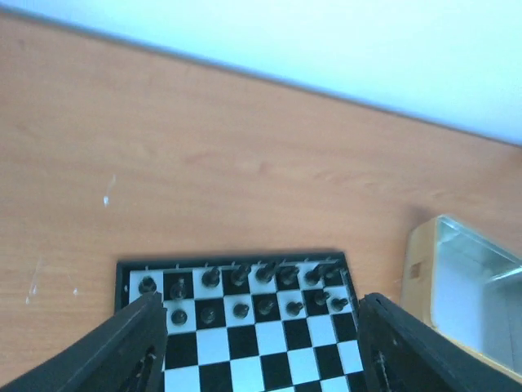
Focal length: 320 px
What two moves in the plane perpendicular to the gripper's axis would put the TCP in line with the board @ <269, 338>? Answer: 0.9 cm right, 20.8 cm down.
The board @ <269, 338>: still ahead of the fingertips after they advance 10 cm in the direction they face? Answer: Yes.
